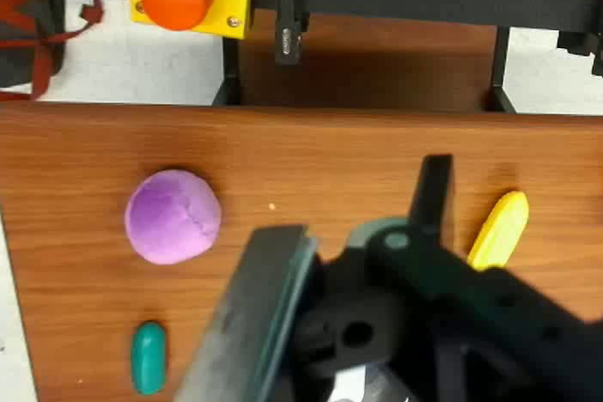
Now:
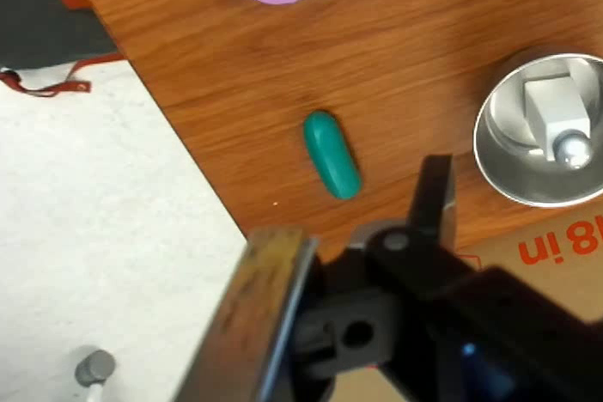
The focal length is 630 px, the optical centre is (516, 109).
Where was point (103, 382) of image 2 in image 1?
out of view
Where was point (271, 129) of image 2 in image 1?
[106, 324]
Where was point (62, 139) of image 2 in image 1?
out of view
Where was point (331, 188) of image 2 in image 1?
[137, 386]
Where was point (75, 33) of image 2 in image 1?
out of view
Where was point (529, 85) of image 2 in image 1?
hidden
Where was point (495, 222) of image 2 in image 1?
out of view
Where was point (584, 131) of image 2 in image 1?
[359, 398]
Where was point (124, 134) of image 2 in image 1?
out of view
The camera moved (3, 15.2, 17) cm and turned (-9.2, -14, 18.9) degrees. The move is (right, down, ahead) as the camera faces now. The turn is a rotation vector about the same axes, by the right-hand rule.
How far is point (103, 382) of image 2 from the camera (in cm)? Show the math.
Match in image 1: out of view, so can't triangulate
Estimated depth ≈ 142.8 cm
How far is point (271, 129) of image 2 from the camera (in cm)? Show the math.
Match in image 1: (106, 324)
Lens distortion: small
With the camera's turn undone = (106, 324) rotated by (9.2, 14, -18.9) degrees = (370, 281)
Parallax in y = 281 - 129 = 152 px
Pixels from centre = 281 - 109 = 172 px
Depth = (focal length × move down - pixels from centre × move ahead) / parallax = (630 × 15.2 - 172 × 17) / 152 = (9576 - 2924) / 152 = 6652 / 152 = 43.8 cm
